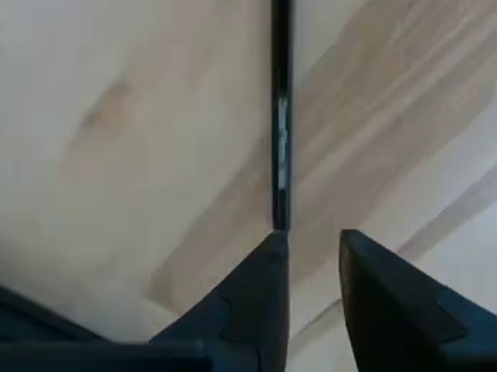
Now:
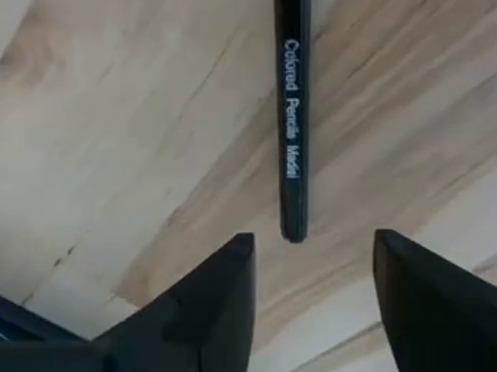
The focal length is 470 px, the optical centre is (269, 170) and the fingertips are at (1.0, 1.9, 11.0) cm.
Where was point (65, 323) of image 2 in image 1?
[98, 329]
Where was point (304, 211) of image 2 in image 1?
[288, 211]
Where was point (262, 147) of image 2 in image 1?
[260, 170]
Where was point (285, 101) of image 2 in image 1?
[278, 137]
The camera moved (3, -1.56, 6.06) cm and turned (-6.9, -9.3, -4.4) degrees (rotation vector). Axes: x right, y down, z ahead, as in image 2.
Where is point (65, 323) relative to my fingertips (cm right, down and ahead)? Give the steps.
Same point in image 1: (98, 329)
Lens distortion: small
Without the rotation = (98, 329) rotated by (6.9, 9.3, 4.4) degrees = (175, 253)
Disparity in x = 175 - 65 = 110 px
Pixels from centre = 175 - 269 = -94 px
Depth = (focal length × move right - pixels from centre × move ahead) / disparity = (470 × 3 - (-94) × 6.06) / 110 = (1410 - (-569.64)) / 110 = 1979.64 / 110 = 18.0 cm
Right of the camera = (x - centre x) × depth / focal length = (65 - 269) × 18.0 / 470 = -7.8 cm
Down from the camera = (y - centre y) × depth / focal length = (323 - 170) × 18.0 / 470 = 5.9 cm
From the fingertips = (right, down, depth) - fingertips = (-7.8, 5.9, 18.0) - (1.0, 1.9, 11.0) = (-8.8, 4.0, 7.0) cm
Is that point where the fingertips would close? no
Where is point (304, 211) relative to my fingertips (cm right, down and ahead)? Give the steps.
Same point in image 1: (288, 211)
Lens distortion: small
Without the rotation = (288, 211) rotated by (6.9, 9.3, 4.4) degrees = (364, 159)
Disparity in x = 364 - 304 = 60 px
Pixels from centre = 364 - 269 = 95 px
Depth = (focal length × move right - pixels from centre × move ahead) / disparity = (470 × 3 - 95 × 6.06) / 60 = (1410 - 575.7) / 60 = 834.3 / 60 = 13.9 cm
Right of the camera = (x - centre x) × depth / focal length = (304 - 269) × 13.9 / 470 = 1.0 cm
Down from the camera = (y - centre y) × depth / focal length = (211 - 170) × 13.9 / 470 = 1.2 cm
From the fingertips = (right, down, depth) - fingertips = (1.0, 1.2, 13.9) - (1.0, 1.9, 11.0) = (0.0, -0.7, 2.9) cm
Is that point where the fingertips would close? no
